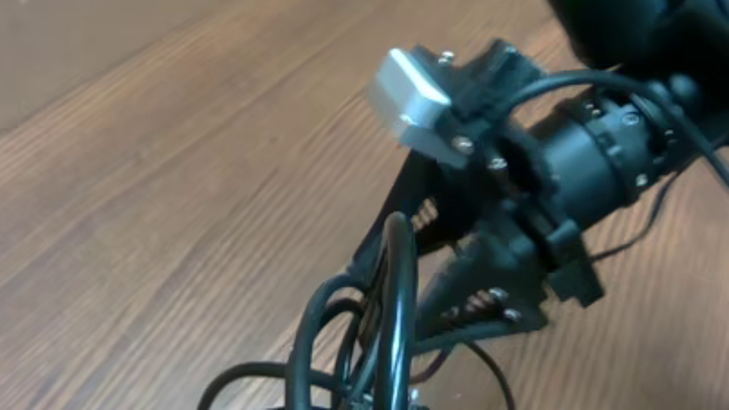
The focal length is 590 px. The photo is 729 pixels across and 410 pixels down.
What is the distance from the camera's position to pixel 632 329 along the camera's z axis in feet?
1.559

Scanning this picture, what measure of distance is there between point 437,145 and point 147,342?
32.7 centimetres

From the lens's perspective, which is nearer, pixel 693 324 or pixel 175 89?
pixel 693 324

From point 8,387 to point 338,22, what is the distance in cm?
55.5

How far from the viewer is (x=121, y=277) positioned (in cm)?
49.3

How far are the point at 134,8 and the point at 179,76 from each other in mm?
91

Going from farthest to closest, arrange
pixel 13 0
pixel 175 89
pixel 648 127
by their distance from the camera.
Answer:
1. pixel 175 89
2. pixel 13 0
3. pixel 648 127

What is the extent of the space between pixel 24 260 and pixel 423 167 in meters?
0.384

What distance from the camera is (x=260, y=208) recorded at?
0.550 m

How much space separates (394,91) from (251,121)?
432 mm

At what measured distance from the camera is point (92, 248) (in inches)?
20.13

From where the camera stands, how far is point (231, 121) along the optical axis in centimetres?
63.3

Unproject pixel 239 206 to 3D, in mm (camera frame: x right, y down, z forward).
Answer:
(-115, 2, 551)

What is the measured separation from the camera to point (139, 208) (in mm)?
544

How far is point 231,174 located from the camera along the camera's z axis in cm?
58.0

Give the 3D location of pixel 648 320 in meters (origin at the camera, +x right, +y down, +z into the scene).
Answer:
(0.242, 0.098, 0.483)

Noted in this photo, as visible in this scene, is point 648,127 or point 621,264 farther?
point 621,264

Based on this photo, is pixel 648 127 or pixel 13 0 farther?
pixel 13 0

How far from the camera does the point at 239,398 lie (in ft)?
1.396

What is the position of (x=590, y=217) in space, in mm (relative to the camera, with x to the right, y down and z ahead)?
(103, 6, 261)

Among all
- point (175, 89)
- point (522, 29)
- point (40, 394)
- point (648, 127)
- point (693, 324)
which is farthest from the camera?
point (522, 29)

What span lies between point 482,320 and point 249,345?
23.8 centimetres

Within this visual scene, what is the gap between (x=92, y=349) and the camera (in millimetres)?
448
